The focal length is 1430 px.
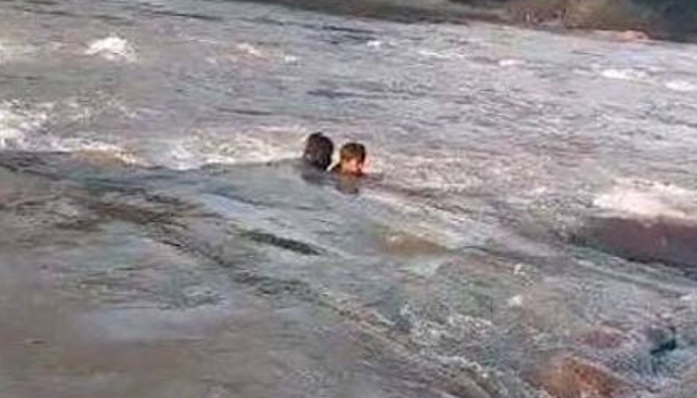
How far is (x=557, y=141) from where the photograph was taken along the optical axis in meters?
20.4

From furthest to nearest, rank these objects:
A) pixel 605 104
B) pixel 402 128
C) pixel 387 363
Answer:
pixel 605 104, pixel 402 128, pixel 387 363

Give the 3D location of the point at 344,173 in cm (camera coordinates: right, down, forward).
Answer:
(-4, -27, 1499)

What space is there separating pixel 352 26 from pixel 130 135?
23485 millimetres

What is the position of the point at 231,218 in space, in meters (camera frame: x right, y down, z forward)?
(-1.01, 0.16, 12.26)

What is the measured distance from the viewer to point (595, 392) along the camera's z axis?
8531mm

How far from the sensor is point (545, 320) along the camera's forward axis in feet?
33.3

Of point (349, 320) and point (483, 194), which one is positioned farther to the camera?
point (483, 194)

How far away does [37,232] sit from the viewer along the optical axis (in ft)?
34.7

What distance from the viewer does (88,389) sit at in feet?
24.6

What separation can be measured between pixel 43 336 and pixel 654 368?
394 centimetres

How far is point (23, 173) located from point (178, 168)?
1.94 m

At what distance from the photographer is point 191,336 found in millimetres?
8643

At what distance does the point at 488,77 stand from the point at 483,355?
20978 millimetres

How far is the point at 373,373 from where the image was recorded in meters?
8.46

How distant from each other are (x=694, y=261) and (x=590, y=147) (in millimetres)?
7309

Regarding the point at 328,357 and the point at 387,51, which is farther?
the point at 387,51

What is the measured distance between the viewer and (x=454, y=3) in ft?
199

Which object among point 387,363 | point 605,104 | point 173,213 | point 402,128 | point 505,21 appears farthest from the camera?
point 505,21

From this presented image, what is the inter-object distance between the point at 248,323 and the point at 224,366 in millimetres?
927

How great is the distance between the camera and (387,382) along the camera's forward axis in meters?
8.32

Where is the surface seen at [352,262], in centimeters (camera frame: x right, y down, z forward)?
(3, 50, 1121)

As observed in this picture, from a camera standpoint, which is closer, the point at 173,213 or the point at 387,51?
the point at 173,213
